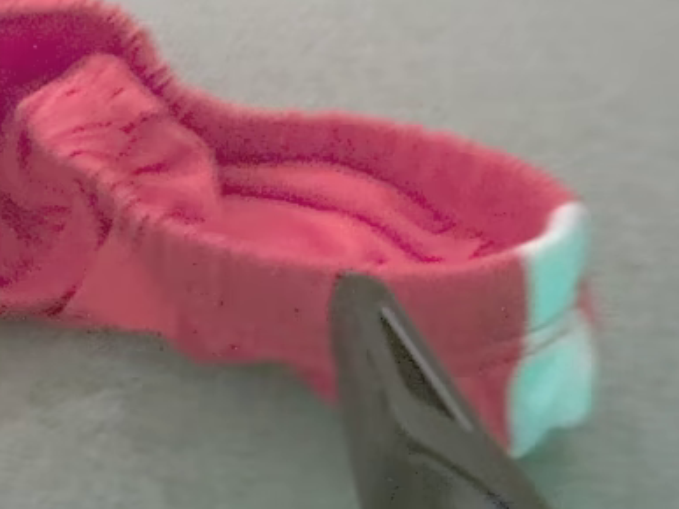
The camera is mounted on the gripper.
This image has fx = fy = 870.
- Which one's further back, the spot at 495,394 or the spot at 592,215? Answer in a sentence.
- Of the spot at 495,394 and the spot at 592,215, the more distant from the viewpoint is the spot at 592,215.
- Estimate the distance between the camera and the spot at 437,171. Answer in a sentence.
- Measured from the camera, the spot at 437,171 is 18.1 cm away.
- Distance from camera: which is greater, the spot at 551,286 or the spot at 97,262? Answer in a sentence.
- Seen from the camera, of the spot at 551,286 and the spot at 97,262 the further one is the spot at 97,262.
- How far from the camera would you say the spot at 655,241 is? Tell me briefly.
- The spot at 655,241 sits 21.4 cm from the camera.
- Need depth of the spot at 206,285 from the camera. Answer in a sentence.
- Relative to the camera, the spot at 206,285 sits at a depth of 15.2 cm.
